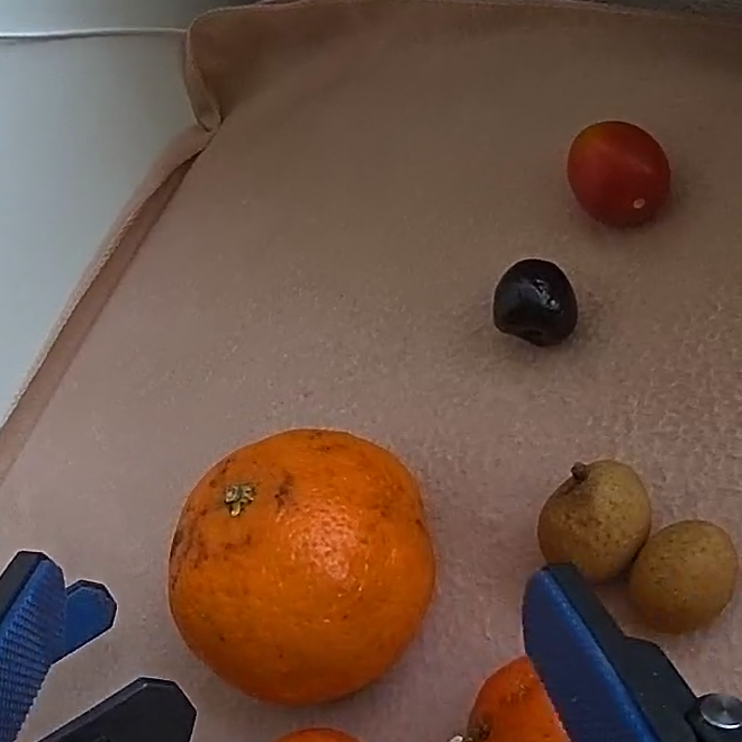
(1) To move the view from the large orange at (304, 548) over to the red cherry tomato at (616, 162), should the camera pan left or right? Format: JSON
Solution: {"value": "right"}
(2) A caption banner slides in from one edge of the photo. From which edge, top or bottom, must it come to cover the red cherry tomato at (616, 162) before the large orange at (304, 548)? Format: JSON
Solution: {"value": "top"}
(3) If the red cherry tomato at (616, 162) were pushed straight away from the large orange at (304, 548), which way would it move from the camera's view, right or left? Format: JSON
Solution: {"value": "right"}
